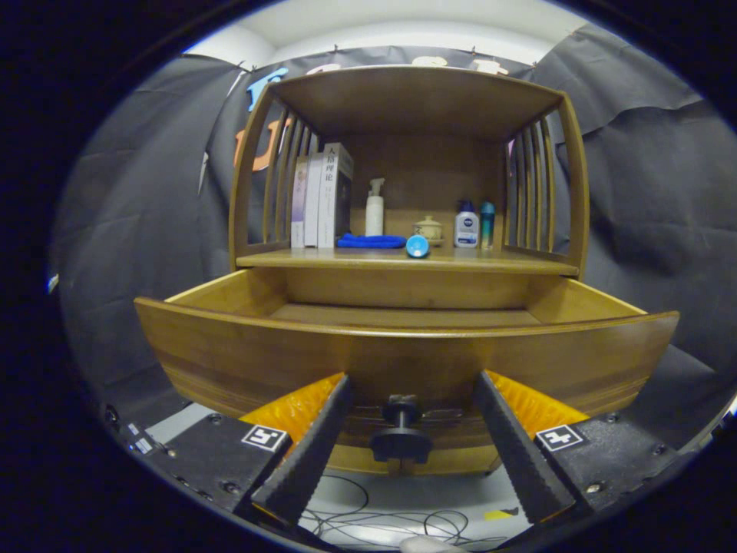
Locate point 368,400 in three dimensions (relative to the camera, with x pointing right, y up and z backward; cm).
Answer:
(-0.4, -9.9, -15.3)

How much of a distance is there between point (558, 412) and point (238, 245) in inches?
16.65

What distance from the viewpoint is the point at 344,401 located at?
129 mm

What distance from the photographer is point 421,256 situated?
1.095 feet

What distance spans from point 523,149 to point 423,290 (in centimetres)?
43.9

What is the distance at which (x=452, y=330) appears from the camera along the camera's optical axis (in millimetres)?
139

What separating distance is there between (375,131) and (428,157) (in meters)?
0.17

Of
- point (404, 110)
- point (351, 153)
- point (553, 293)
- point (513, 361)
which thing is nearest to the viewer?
point (513, 361)

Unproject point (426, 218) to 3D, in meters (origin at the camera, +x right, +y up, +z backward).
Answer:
(0.138, 0.164, -0.579)

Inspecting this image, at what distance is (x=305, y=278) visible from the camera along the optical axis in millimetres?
467

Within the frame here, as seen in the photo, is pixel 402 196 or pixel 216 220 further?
pixel 216 220

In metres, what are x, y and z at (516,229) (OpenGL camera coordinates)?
(0.338, 0.130, -0.492)

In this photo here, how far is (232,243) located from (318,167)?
0.27 metres

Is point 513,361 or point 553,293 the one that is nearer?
point 513,361

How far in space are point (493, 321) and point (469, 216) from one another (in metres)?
0.32

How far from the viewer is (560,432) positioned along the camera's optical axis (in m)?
0.05

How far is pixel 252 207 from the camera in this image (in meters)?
0.94

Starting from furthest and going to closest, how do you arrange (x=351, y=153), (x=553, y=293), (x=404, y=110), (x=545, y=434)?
(x=351, y=153) → (x=404, y=110) → (x=553, y=293) → (x=545, y=434)

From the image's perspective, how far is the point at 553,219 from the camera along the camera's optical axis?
0.34m

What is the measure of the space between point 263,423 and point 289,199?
0.52 m

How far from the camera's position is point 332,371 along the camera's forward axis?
0.15 meters

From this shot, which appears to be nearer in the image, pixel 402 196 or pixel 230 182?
pixel 402 196

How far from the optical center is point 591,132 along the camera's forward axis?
471mm
